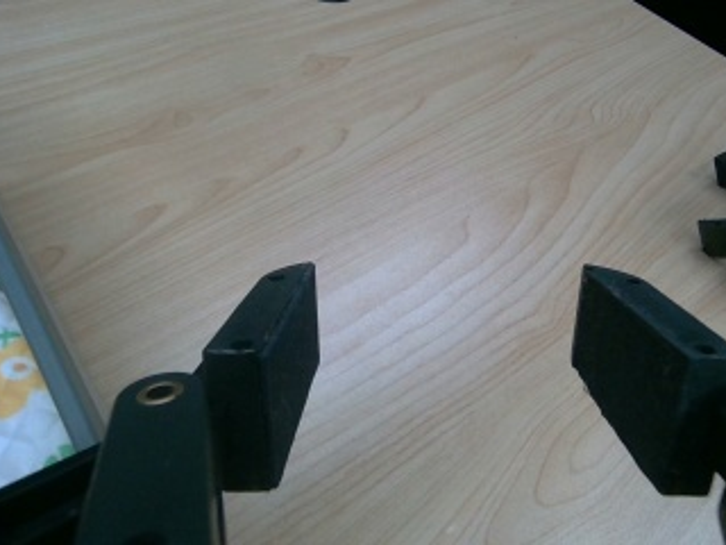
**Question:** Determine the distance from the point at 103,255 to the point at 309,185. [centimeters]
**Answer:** About 11 cm.

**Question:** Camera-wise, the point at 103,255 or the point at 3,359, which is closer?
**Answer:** The point at 3,359.

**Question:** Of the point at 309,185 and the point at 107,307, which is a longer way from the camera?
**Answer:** The point at 309,185.

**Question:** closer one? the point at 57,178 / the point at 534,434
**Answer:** The point at 534,434.

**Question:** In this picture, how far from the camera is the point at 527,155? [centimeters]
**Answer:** About 31 cm.

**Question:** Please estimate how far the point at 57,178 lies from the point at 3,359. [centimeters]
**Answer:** About 13 cm.

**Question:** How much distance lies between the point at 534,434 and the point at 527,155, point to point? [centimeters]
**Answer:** About 18 cm.

